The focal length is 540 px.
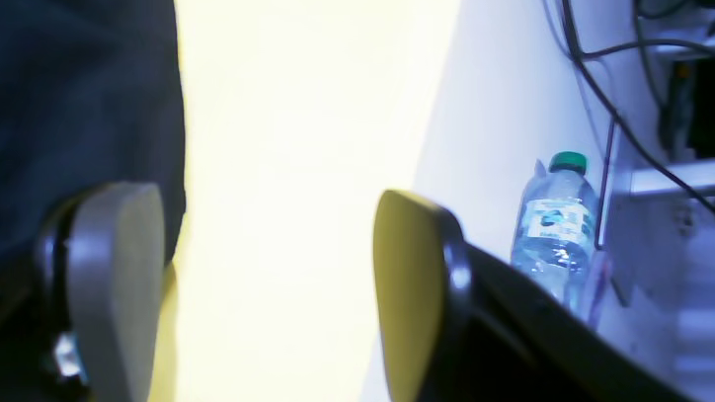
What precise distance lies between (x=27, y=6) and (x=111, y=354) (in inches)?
5.90

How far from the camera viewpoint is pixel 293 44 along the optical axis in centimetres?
29.3

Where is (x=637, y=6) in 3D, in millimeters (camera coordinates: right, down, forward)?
(438, -309, 989)

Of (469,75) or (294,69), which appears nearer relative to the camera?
(294,69)

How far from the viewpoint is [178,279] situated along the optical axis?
228mm

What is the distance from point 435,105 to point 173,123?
24.2cm

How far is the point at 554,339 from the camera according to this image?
0.07 m

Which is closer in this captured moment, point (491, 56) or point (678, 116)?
point (491, 56)

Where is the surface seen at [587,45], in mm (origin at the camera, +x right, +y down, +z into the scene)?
(281, -193, 762)

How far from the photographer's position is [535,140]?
611mm

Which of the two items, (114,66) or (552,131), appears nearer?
(114,66)

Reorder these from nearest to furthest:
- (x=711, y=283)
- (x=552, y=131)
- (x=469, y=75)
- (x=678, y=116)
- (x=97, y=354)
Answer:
(x=97, y=354) → (x=469, y=75) → (x=552, y=131) → (x=678, y=116) → (x=711, y=283)

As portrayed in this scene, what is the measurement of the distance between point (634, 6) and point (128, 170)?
97.6 cm

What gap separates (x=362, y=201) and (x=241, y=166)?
0.348ft

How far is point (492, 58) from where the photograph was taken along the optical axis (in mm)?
512

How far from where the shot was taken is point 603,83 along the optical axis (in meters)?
0.84

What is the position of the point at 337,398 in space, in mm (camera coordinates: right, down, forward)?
(-13, 120, 323)

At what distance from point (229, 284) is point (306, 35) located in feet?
0.47

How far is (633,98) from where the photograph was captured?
1.00 m

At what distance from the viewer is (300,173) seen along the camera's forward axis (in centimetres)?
29.7

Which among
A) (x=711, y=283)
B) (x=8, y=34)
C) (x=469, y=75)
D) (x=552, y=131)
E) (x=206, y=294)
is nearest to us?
(x=8, y=34)

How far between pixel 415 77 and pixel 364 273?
146 millimetres

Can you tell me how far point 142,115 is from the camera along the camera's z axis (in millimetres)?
211
